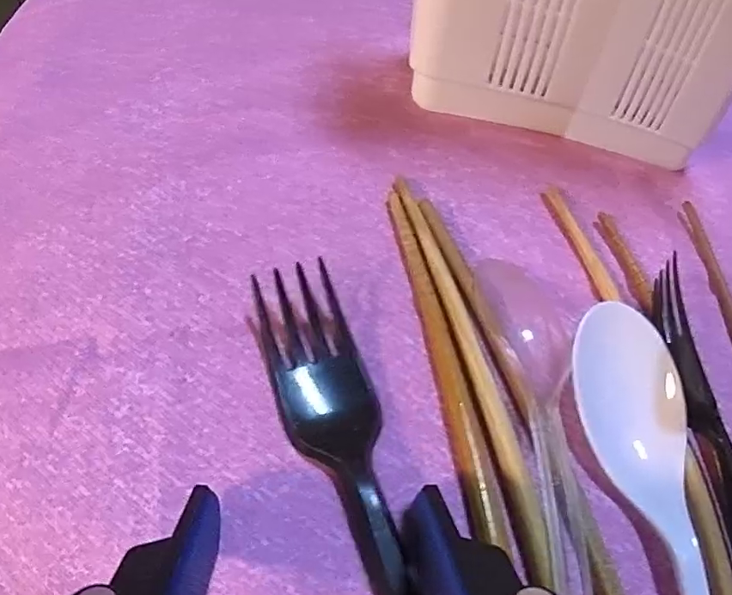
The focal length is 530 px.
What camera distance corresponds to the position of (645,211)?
0.19 metres

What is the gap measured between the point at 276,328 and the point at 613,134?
6.45 inches

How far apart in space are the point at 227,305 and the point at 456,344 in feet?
0.22

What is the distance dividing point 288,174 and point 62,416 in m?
0.11

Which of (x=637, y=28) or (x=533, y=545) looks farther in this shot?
(x=637, y=28)

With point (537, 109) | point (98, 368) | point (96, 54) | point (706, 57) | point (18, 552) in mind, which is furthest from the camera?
point (96, 54)

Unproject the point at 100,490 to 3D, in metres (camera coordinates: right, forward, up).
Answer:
(-0.068, 0.117, -0.048)

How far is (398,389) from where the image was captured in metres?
0.14

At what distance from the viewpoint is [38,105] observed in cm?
20.5

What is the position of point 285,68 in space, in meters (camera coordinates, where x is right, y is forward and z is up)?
(-0.034, 0.222, 0.105)

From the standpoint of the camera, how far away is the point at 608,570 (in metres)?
0.12

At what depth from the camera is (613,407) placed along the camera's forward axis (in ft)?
0.44

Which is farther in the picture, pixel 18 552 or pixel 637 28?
pixel 637 28

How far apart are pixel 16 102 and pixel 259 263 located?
0.17 meters

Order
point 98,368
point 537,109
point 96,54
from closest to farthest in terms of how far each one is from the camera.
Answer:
point 98,368 < point 537,109 < point 96,54

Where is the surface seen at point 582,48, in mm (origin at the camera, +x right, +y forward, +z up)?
(82, 171, 95)

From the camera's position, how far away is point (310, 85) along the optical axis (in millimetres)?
215

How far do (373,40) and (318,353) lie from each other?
17.6 centimetres

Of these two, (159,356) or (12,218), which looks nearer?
(159,356)

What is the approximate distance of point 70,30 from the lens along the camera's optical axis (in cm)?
24.9

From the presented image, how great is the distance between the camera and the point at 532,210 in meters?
0.18

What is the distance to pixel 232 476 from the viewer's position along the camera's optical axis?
123 millimetres

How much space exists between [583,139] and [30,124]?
24.3 cm
